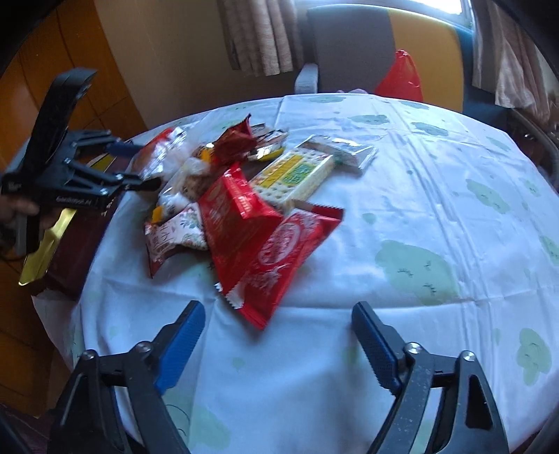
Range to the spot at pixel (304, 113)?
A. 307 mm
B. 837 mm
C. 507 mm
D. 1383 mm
A. 307 mm
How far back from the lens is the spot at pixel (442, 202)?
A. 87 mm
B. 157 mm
B. 157 mm
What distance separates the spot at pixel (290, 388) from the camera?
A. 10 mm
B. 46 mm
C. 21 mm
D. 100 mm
D. 100 mm
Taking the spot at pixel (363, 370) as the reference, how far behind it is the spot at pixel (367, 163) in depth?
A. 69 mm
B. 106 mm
B. 106 mm
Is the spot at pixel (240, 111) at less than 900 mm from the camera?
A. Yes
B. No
A. Yes
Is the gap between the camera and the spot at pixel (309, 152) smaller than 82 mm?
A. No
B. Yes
A. No
